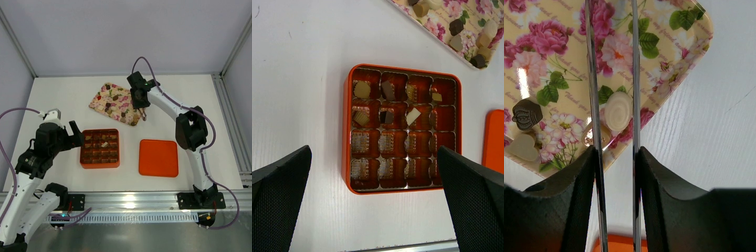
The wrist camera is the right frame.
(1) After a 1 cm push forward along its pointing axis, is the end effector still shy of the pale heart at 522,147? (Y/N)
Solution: Y.
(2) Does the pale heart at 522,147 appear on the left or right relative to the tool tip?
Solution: Left.
